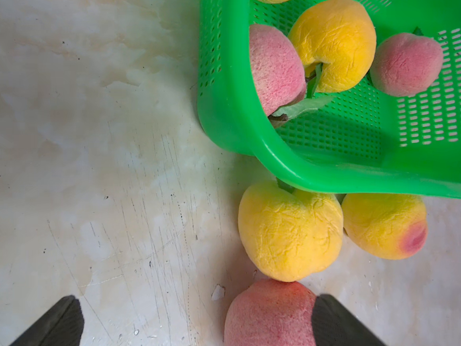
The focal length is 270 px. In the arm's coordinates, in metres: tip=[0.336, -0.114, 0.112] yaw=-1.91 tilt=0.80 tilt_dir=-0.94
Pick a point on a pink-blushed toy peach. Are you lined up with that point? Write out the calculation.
Pink-blushed toy peach: at (407, 64)
Going straight down, the gripper lands at: (120, 264)
Error right in the picture ≈ 0.303 m
Error up in the picture ≈ 0.185 m
Picture right, in the arm's axes = (cos(yaw), sin(yaw)) = (cos(-1.91), sin(-1.91)) = (-0.333, -0.943)
Picture up, in the arm's axes = (-sin(yaw), cos(yaw)) = (0.943, -0.333)
Move = error right × picture right + error up × picture up = 0.303 × (-0.333, -0.943) + 0.185 × (0.943, -0.333) = (0.074, -0.347) m
Goal = tip + move = (0.336, -0.114) + (0.074, -0.347) = (0.410, -0.461) m
Distance to move = √(0.074² + (-0.347)²) = 0.355 m
Lined up (within 0.02 m)? 0.355 ≥ 0.02, so no
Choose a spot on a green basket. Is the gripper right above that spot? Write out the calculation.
Green basket: at (378, 142)
Going straight down, the gripper lands at: (120, 264)
Error right in the picture ≈ 0.337 m
Error up in the picture ≈ 0.116 m
Picture right, in the arm's axes = (cos(yaw), sin(yaw)) = (cos(-1.91), sin(-1.91)) = (-0.333, -0.943)
Picture up, in the arm's axes = (-sin(yaw), cos(yaw)) = (0.943, -0.333)
Move = error right × picture right + error up × picture up = 0.337 × (-0.333, -0.943) + 0.116 × (0.943, -0.333) = (-0.003, -0.356) m
Goal = tip + move = (0.336, -0.114) + (-0.003, -0.356) = (0.333, -0.470) m
Distance to move = √((-0.003)² + (-0.356)²) = 0.356 m
Lined up (within 0.02 m)? 0.356 ≥ 0.02, so no
